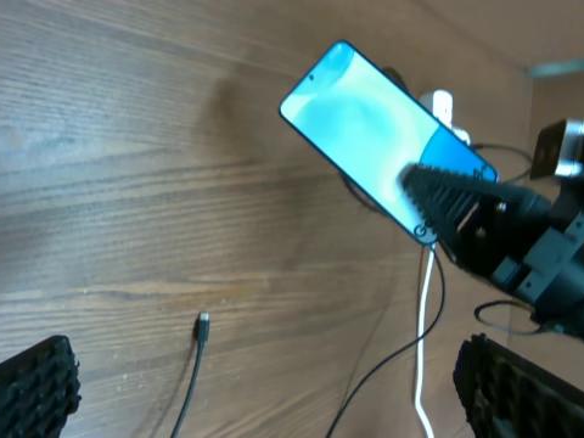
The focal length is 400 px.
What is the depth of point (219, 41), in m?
0.38
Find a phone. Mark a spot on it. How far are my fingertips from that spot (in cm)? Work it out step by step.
Where the fingertips would meet: at (256, 359), depth: about 9.5 cm
Phone: at (358, 117), depth: about 29.7 cm
Ahead = object depth - fingertip depth = 29.7 - 9.5 = 20.2 cm
Right of the fingertips: about 7.5 cm
Down from the fingertips: about -11.1 cm
Straight-line distance = sqrt(ahead^2 + right^2 + down^2) = sqrt(20.2^2 + 7.5^2 + (-11.1)^2) = 24.2 cm
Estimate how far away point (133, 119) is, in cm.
33.3
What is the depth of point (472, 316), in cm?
78.8
